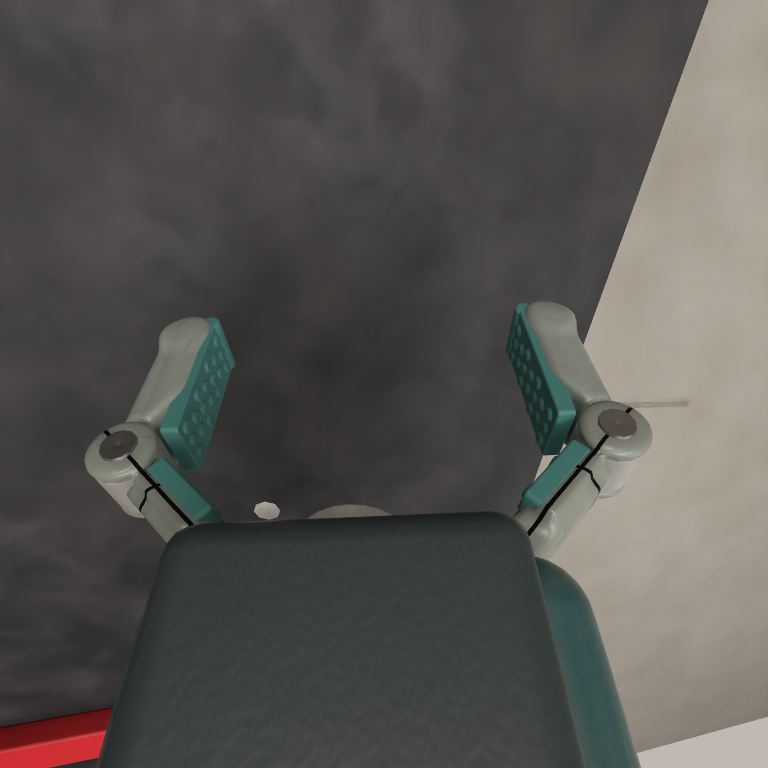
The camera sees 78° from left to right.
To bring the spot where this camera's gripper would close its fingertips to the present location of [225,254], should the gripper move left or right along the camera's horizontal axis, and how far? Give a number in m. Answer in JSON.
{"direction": "left", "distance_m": 0.057}

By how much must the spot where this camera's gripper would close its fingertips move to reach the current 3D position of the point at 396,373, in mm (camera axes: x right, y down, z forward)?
(10, 8, 108)

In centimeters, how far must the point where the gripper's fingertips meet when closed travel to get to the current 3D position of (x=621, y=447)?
6.3

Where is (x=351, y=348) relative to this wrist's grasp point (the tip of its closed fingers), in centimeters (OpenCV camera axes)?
(-1.1, -0.3, 9.6)

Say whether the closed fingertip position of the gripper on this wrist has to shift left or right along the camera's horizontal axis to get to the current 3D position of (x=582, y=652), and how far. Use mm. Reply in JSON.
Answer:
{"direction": "right", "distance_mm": 26}

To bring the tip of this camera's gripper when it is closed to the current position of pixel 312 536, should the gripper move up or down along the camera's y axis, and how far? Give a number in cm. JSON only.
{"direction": "down", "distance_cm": 2.6}

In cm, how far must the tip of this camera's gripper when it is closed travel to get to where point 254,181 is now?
9.1

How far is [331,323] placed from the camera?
0.678ft

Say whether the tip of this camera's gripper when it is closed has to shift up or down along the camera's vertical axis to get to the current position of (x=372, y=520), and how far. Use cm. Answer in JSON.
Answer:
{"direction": "down", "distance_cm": 2.5}

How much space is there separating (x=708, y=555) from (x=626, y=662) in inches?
30.81

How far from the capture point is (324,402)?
226 millimetres

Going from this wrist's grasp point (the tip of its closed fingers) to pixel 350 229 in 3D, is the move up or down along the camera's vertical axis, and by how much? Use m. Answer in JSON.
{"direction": "up", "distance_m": 0.048}

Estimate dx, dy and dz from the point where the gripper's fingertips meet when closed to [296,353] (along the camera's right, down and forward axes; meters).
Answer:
(-0.035, 0.000, 0.090)

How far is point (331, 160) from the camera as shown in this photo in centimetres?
17.5

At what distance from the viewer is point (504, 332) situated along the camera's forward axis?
9.12 inches

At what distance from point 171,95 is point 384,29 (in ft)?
0.241

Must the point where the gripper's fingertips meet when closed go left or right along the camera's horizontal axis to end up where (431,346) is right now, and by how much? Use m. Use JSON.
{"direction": "right", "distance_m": 0.026}

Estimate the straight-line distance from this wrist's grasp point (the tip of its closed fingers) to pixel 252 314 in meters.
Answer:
0.093

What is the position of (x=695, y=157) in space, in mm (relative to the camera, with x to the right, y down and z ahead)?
(752, -547, 1149)

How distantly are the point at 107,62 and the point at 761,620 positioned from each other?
359.6cm
